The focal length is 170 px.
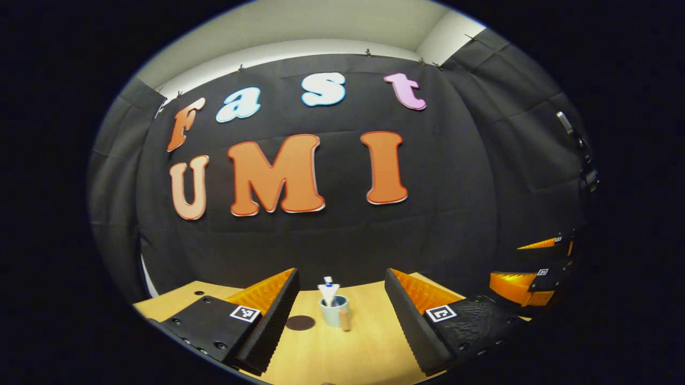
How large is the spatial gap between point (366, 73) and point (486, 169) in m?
0.80

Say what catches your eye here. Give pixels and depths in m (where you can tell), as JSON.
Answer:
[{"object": "dark round coaster", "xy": [300, 322], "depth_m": 0.395}, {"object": "wooden desktop", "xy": [321, 356]}, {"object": "white toothpaste tube", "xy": [328, 293], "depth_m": 0.395}]

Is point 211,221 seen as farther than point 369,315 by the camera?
Yes

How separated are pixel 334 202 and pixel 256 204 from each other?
0.995 feet

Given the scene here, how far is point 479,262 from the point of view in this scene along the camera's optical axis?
594mm

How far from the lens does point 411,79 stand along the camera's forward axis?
26.98 inches

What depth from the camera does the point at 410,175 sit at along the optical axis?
25.85 inches

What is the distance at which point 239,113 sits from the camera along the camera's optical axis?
61.8 centimetres

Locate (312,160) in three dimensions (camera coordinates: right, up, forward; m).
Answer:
(-0.110, 0.150, 0.623)

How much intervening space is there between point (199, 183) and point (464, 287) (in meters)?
1.44

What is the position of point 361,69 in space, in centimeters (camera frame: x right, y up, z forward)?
(10.3, 75.9, 66.8)

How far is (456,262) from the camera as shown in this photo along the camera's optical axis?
0.65 metres

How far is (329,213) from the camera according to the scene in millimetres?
624

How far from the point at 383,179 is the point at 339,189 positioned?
177 mm

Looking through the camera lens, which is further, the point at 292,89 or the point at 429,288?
the point at 292,89

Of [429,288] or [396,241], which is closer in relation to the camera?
[429,288]

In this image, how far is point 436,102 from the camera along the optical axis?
2.225 feet

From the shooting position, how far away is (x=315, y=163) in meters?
0.63
